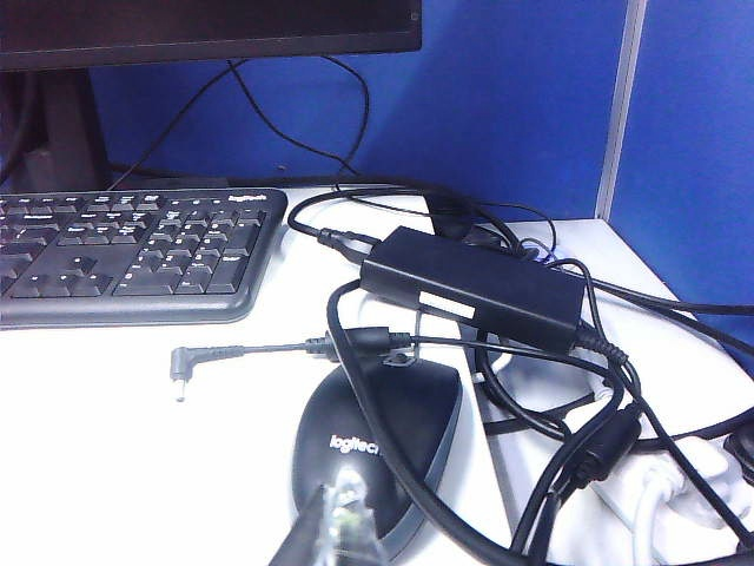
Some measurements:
Sideways adjustment for the keyboard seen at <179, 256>? Roughly is fine. Tell me briefly.
Answer:
About 5 inches to the left.
I want to know the distance between the gripper fingertips and the mouse seen at <420, 394>. Roughly is fine. Tell me briefly.
Answer:
5 inches.
Depth of the keyboard from the viewer? Roughly is fine. Tell me briefly.
Answer:
Approximately 14 inches.
